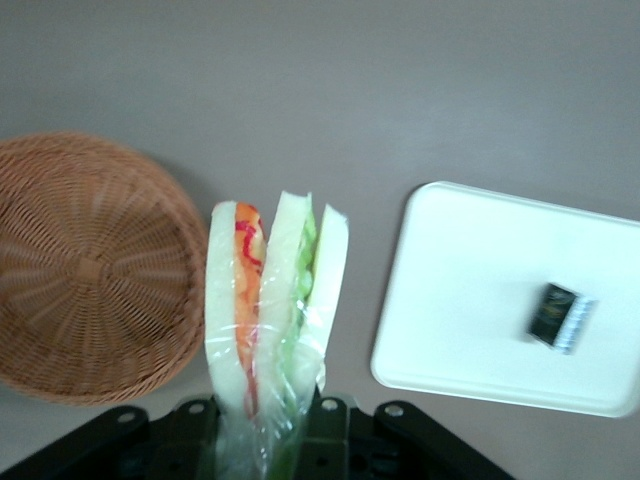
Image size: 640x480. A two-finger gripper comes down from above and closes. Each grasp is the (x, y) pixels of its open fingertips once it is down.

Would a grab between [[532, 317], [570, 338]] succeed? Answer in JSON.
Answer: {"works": true}

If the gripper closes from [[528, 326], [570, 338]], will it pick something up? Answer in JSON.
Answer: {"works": true}

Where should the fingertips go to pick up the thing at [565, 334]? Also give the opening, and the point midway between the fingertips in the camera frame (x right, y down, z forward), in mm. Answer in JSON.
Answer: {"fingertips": [[542, 346], [571, 284]], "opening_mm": 86, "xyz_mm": [292, 88, 481]}

